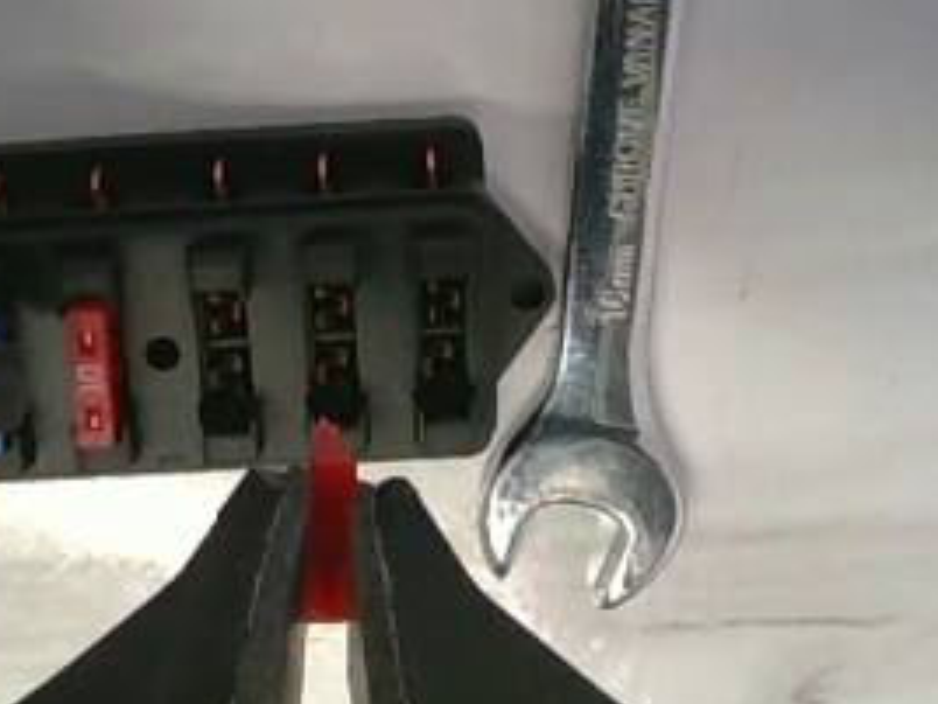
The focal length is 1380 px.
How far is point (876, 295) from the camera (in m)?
0.218
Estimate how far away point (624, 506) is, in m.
0.224
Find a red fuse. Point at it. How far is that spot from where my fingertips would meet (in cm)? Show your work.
Where the fingertips would meet: at (300, 505), depth ≈ 14.9 cm
Red fuse: at (99, 355), depth ≈ 18.7 cm
Ahead = object depth - fingertip depth = 18.7 - 14.9 = 3.8 cm
Right of the fingertips ≈ -2.9 cm
Down from the fingertips ≈ -1.6 cm
Total distance = √(ahead² + right² + down²) = √(3.8² + (-2.9)² + (-1.6)²) = 5.0 cm
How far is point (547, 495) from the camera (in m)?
0.224
